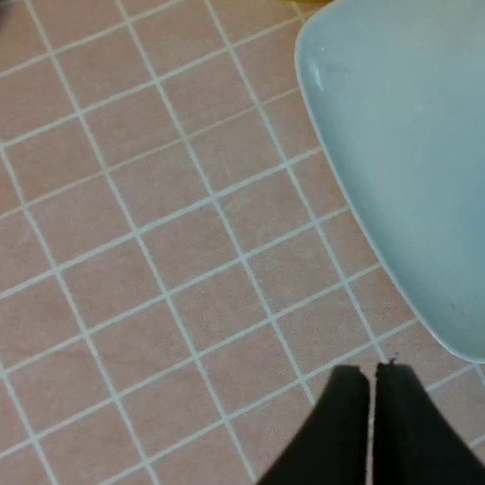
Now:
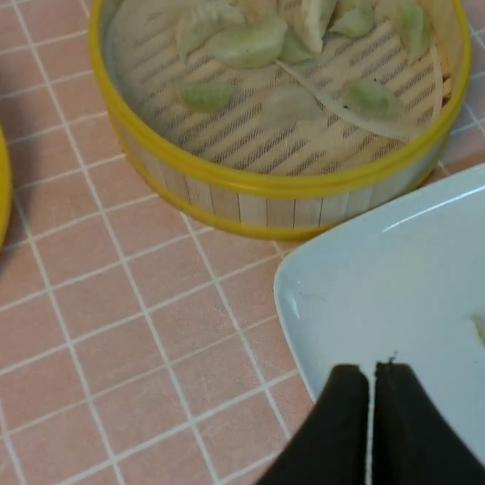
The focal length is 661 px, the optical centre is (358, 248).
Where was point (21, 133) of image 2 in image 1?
out of view
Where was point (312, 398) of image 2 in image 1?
[336, 176]
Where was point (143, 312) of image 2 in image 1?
[154, 80]
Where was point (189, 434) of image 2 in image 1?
[211, 209]
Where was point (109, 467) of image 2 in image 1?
[133, 239]
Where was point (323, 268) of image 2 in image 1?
[348, 34]
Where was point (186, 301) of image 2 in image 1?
[198, 69]
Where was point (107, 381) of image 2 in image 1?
[123, 153]
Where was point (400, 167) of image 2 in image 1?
out of view
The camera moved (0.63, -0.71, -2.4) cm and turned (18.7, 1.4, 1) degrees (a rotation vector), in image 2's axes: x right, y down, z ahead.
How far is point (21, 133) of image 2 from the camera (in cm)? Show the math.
Same point in image 1: out of view, so can't triangulate
Depth ~ 47.4 cm
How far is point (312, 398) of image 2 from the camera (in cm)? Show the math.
Same point in image 1: (336, 176)
Lens distortion: small
With the camera's turn undone = (336, 176) rotated by (-18.7, -1.4, -1) degrees = (320, 395)
Disparity in x = 320 - 312 = 8 px, too small to triangulate
Depth ~ 39.8 cm
